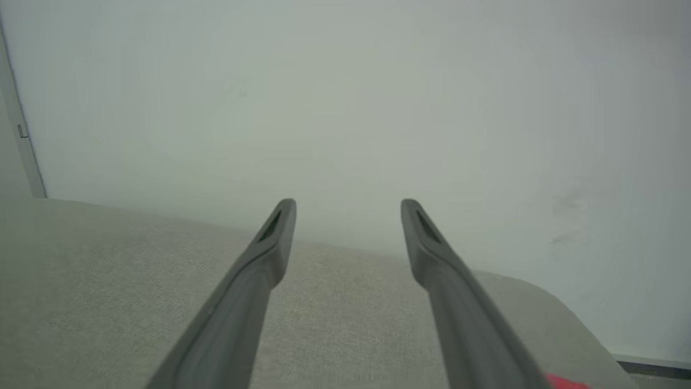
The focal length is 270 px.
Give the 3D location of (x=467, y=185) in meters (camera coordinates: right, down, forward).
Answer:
(0.270, -0.013, 0.576)

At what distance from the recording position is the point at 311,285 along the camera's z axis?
1.196 ft

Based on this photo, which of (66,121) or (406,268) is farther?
(66,121)

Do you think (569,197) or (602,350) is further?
(569,197)

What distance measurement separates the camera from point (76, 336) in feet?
0.809

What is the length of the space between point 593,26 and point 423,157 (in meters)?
0.382

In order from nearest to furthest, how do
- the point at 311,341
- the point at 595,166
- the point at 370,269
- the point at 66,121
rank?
the point at 311,341 → the point at 370,269 → the point at 595,166 → the point at 66,121

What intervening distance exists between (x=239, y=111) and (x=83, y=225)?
0.359m

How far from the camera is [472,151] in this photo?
1.813ft

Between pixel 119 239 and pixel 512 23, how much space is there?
77.8 cm

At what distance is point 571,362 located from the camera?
304 millimetres

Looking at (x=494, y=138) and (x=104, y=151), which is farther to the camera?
(x=104, y=151)

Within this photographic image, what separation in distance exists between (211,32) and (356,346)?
0.641 meters

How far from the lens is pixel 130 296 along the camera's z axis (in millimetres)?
305

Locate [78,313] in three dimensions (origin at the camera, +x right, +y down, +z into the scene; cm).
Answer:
(-28.8, 13.2, 27.1)

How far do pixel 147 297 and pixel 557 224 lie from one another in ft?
2.498

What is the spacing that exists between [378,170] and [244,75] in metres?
0.356

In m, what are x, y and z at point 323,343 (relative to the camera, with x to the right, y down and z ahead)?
(-0.022, 0.162, 0.278)

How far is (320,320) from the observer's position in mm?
308

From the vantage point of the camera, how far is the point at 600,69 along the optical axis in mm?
474

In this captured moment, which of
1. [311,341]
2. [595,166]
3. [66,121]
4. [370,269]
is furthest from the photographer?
[66,121]

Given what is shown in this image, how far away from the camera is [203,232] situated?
48.0 cm

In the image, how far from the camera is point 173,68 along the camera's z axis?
1.923 ft
